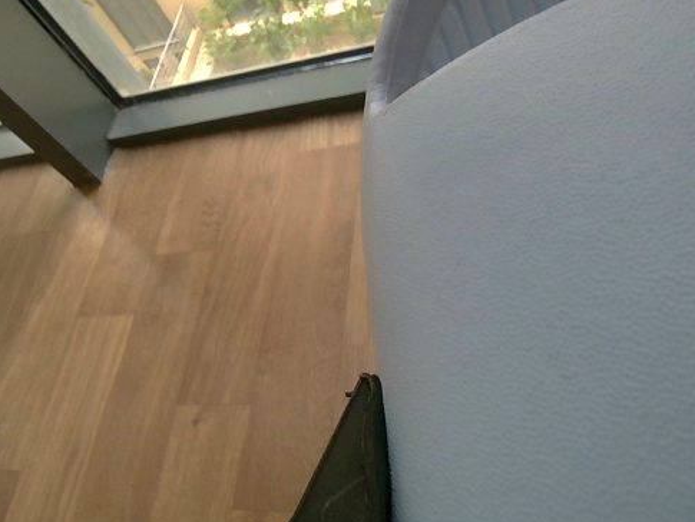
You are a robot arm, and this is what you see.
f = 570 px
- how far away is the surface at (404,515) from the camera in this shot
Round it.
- 7 cm.
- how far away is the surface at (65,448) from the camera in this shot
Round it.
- 83 cm.
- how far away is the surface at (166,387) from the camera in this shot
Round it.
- 82 cm.
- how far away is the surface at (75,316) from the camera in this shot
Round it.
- 96 cm.
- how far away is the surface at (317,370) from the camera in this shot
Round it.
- 75 cm.
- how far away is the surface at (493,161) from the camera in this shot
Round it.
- 7 cm.
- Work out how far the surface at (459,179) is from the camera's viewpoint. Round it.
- 7 cm.
